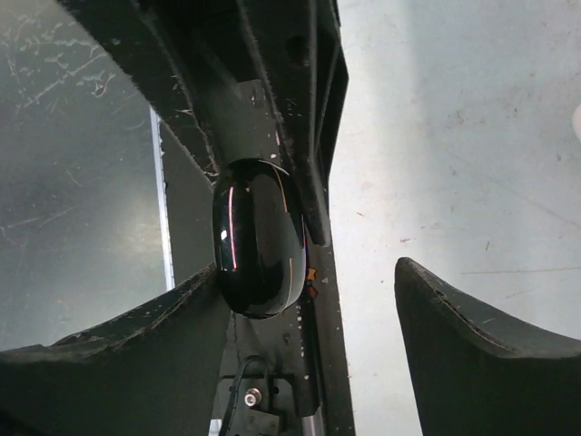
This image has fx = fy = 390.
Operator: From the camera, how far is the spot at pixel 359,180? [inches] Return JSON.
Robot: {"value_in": 12.0}
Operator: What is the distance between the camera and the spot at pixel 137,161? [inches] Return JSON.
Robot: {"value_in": 15.2}
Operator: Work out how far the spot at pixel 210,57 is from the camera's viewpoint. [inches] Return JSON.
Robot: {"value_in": 5.7}
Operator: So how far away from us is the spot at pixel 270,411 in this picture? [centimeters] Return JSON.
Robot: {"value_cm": 32.1}
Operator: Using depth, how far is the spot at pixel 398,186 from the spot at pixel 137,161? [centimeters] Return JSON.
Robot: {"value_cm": 24.9}
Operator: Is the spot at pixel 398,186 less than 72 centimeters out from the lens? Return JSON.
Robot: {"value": true}
